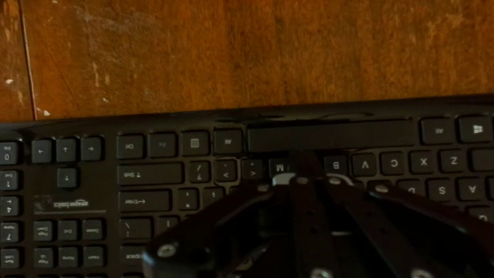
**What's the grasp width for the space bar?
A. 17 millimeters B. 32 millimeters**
A.

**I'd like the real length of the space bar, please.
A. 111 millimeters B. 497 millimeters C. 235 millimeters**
A.

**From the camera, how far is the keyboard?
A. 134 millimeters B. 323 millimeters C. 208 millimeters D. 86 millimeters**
C.

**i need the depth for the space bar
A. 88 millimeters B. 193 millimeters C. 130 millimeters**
B.

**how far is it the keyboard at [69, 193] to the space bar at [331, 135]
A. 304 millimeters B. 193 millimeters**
B.

